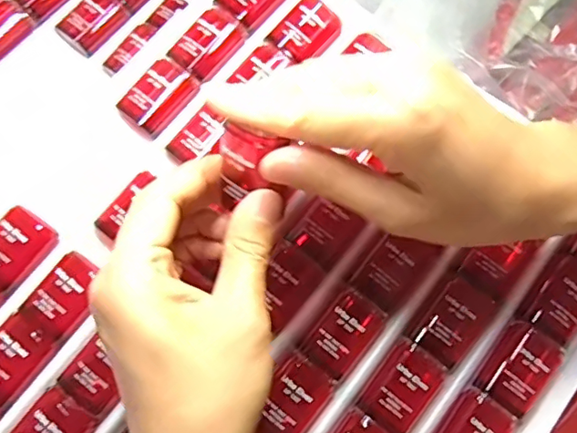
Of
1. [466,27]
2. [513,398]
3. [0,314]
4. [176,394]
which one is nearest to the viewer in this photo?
[176,394]

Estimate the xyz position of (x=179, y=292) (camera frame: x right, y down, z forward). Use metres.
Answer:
(-0.039, 0.028, 0.202)

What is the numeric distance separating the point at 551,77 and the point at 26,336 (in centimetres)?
38.8

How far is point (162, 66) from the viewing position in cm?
32.1

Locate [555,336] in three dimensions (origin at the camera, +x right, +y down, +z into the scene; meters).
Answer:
(0.137, 0.062, 0.268)

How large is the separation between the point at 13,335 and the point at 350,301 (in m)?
0.172

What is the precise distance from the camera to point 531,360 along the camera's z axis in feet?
0.868

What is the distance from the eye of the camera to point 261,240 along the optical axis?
21.2cm

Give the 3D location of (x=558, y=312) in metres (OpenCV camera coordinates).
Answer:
(0.139, 0.049, 0.268)

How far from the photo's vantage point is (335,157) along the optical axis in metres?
0.200

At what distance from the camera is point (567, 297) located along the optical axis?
0.884 ft

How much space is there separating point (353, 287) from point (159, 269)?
0.383 feet

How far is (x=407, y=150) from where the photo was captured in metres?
0.177

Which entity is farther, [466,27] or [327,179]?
[466,27]

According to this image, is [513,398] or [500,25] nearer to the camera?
[513,398]

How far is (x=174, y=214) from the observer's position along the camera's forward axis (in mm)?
215

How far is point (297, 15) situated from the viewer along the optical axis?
0.321 metres

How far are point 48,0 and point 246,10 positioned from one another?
157mm

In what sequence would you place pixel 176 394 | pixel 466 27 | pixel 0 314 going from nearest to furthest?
pixel 176 394 < pixel 0 314 < pixel 466 27

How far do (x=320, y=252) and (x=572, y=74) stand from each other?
26.2cm

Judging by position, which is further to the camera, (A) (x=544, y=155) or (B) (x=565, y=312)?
(B) (x=565, y=312)

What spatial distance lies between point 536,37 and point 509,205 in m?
0.278

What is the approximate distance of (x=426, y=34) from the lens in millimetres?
387
